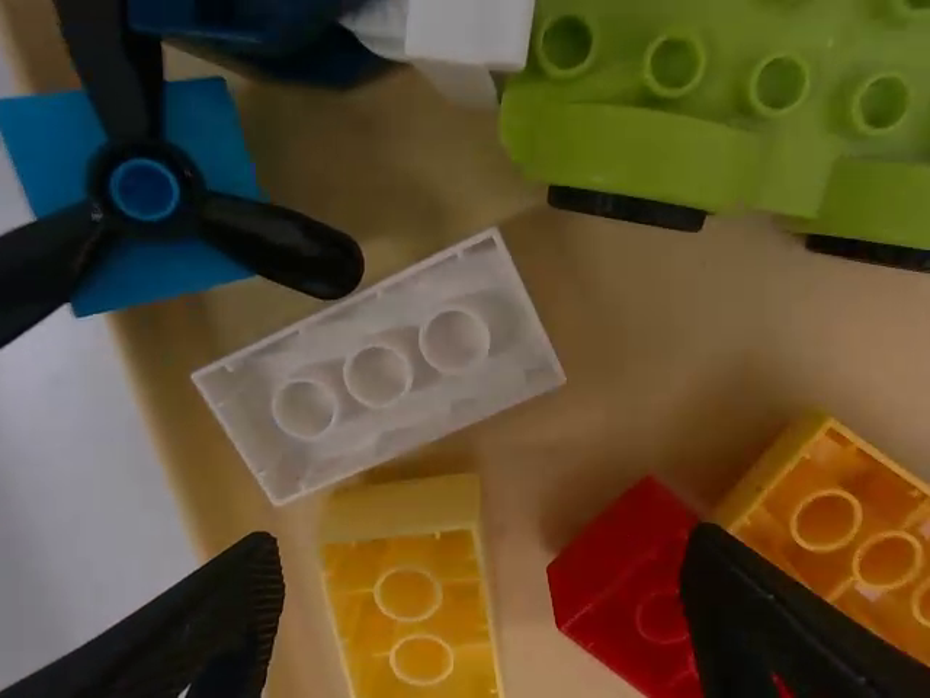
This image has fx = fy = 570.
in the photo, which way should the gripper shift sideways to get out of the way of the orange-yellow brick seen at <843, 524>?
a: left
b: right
a
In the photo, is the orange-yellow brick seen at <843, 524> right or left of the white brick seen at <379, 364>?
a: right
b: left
a
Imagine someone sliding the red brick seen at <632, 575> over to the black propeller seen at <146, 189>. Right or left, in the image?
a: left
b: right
a
